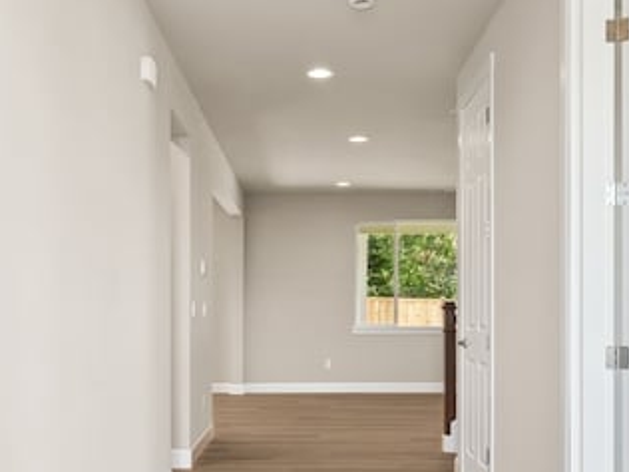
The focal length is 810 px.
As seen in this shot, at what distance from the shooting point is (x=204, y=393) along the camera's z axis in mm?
6105

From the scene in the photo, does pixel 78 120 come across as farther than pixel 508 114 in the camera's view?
No

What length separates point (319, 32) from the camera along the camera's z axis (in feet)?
14.1

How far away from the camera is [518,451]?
3.47 m

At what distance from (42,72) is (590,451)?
213 centimetres

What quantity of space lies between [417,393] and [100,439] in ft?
24.8

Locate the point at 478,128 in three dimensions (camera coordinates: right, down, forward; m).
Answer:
(0.88, -0.57, 4.46)

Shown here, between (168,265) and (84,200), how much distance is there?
5.46 ft

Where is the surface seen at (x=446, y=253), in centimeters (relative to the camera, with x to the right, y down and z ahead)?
(169, 24, 1041)

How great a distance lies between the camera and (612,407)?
9.10 ft

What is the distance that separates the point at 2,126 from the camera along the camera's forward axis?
6.58 feet

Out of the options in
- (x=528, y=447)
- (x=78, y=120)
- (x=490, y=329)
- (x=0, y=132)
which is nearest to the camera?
(x=0, y=132)

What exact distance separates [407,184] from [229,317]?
2694mm

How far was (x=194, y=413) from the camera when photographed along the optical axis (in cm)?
545

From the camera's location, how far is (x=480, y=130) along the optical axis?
14.4 feet

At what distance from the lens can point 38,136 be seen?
2.28 meters

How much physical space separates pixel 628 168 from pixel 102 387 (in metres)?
2.02

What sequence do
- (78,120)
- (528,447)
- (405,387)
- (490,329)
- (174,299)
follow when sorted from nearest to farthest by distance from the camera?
(78,120) < (528,447) < (490,329) < (174,299) < (405,387)

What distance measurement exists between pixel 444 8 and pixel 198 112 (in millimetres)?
2324

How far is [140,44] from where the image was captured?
370 cm

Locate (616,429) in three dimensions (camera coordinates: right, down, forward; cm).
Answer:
(106, 68, 282)

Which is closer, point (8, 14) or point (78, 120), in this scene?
point (8, 14)

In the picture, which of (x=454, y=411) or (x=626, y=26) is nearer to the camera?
(x=626, y=26)
